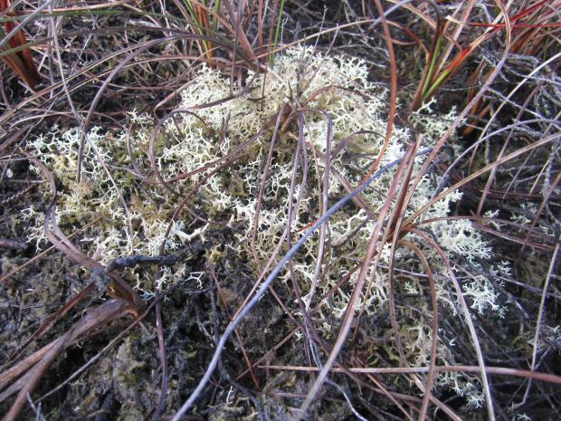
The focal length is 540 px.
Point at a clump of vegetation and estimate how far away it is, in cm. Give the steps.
Pixel: (280, 193)
Edges: (37, 138), (508, 269)
Size in the image = sqrt((508 - 37)**2 + (269 - 138)**2) = 489 px
Physical size ~ 23.0 cm
Distance = focal length * physical size / size in the image = 540 * 23.0 / 489 = 25.4 cm
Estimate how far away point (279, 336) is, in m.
0.234
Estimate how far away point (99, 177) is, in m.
0.257
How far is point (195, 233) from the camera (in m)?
0.244
